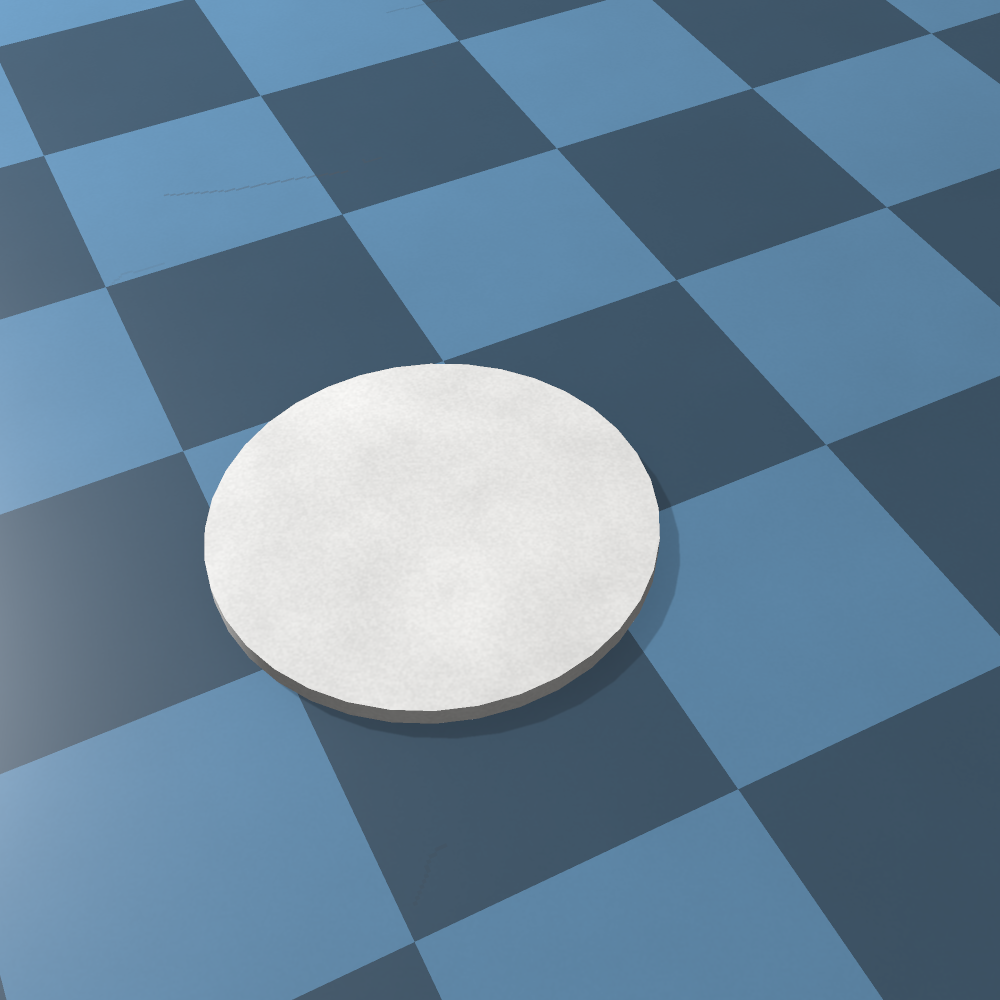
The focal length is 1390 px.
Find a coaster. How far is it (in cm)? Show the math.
Position in the image: (432, 543)
Edge pixels: (205, 544), (658, 544)
Size in the image = 658 − 205 = 453 px
Real size ≈ 8.6 cm
Distance from the camera = focal length × real size / size in the image = 1390 × 8.6 / 453 = 26.4 cm
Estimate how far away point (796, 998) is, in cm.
20.8
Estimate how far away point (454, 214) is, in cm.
33.8
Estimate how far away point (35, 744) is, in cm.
24.1
